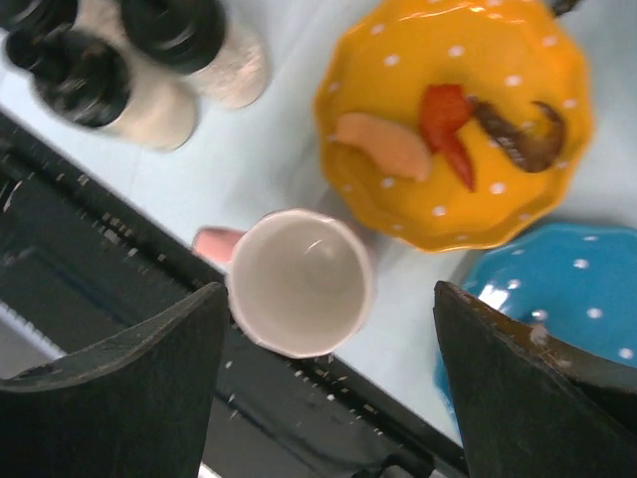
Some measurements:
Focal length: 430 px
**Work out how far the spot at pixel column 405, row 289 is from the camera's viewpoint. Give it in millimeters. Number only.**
337

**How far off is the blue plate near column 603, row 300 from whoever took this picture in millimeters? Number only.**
298

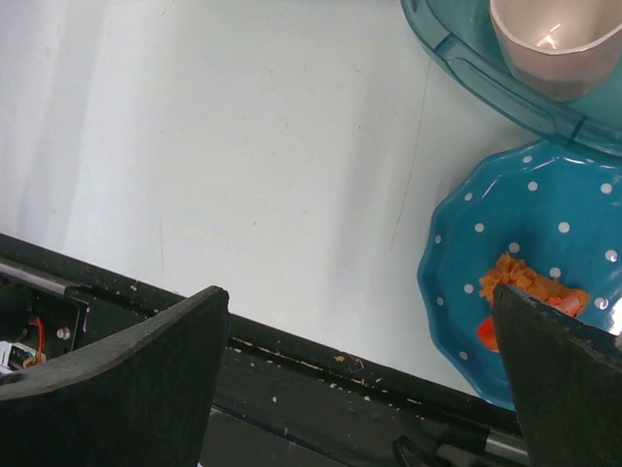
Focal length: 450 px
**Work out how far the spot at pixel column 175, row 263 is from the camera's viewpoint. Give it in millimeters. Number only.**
484

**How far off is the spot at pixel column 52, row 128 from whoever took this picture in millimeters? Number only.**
591

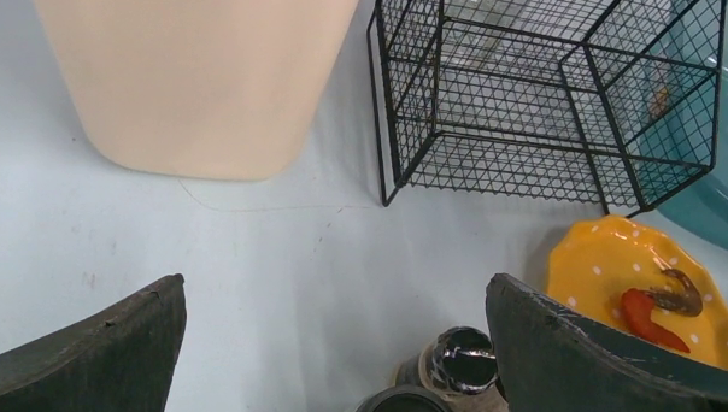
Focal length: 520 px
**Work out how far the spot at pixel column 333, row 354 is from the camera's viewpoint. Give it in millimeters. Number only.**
393

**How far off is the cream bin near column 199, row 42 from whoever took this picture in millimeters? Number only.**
289

